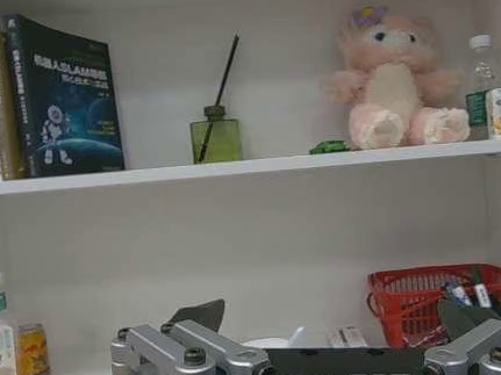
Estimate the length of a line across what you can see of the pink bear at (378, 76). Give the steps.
True size ≈ 21.4 cm
Endpoints: (328, 81), (450, 71)
Size in the image = √((450 - 328)² + (81 - 71)²) = 122 px
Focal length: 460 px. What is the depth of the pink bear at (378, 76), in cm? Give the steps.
Depth = focal length · true size / size in the image = 460 · 21.4 / 122 = 80.7 cm
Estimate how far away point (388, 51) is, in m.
0.782
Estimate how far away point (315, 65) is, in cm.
88.2
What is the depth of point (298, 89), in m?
0.886
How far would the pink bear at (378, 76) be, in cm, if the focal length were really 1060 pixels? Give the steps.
Depth = focal length · true size / size in the image = 1060 · 21.4 / 122 = 185.9 cm
